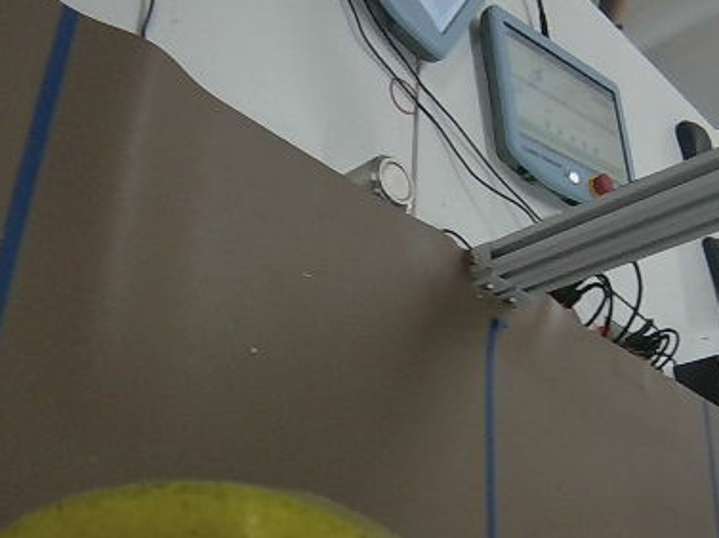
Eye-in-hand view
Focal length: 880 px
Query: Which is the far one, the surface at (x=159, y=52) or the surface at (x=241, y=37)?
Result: The surface at (x=241, y=37)
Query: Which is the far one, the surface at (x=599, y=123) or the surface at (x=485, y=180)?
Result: The surface at (x=599, y=123)
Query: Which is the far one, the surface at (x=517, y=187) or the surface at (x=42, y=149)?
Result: The surface at (x=517, y=187)
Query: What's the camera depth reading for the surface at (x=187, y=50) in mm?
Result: 766 millimetres
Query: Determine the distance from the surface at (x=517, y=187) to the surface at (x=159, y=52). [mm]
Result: 586 millimetres
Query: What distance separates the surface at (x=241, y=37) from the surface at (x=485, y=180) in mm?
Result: 349 millimetres
